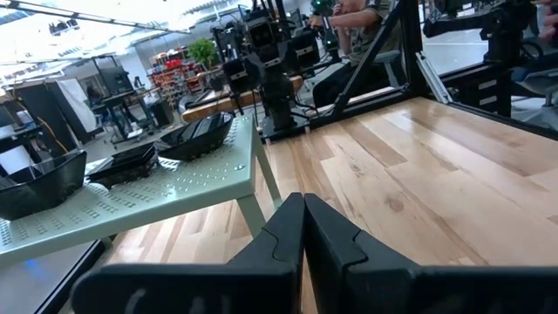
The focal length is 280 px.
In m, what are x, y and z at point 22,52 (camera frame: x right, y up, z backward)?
(-3.177, 1.305, -3.430)

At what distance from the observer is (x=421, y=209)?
0.347 m

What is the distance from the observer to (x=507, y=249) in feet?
0.875

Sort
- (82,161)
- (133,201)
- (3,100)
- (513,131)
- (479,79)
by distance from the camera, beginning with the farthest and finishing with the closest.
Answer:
(3,100) > (479,79) > (513,131) > (82,161) > (133,201)

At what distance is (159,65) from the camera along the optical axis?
3.747 m

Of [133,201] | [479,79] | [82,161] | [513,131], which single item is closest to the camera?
[133,201]

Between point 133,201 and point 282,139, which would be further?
point 282,139

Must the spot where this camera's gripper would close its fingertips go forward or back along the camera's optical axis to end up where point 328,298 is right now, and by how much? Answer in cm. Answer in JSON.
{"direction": "back", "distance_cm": 3.7}

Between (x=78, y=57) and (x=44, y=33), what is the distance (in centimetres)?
41.8

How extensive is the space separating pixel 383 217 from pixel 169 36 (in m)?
4.137

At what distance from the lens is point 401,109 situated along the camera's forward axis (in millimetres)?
686

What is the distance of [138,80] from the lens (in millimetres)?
3834

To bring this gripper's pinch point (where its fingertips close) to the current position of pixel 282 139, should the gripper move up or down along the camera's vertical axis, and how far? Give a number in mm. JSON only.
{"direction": "up", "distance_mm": 68}

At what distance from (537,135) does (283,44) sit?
0.443 meters

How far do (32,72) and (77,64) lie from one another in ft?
1.660

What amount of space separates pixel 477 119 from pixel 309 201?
56.4 cm

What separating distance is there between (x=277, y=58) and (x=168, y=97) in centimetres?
365.0

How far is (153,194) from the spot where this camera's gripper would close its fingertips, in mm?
180

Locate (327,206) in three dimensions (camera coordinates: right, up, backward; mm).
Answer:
(15, -15, -92)

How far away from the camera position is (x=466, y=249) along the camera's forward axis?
0.914 feet

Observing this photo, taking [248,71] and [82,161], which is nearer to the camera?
[82,161]

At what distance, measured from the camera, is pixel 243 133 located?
0.334 m

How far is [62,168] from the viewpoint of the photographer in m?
0.309

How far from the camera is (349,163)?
0.508 m

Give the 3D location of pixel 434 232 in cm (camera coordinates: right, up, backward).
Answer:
(17.0, -8.1, -31.0)

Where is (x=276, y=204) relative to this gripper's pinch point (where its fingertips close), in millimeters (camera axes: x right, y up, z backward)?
(-17, -53, -338)

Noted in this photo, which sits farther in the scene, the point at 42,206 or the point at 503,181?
the point at 503,181
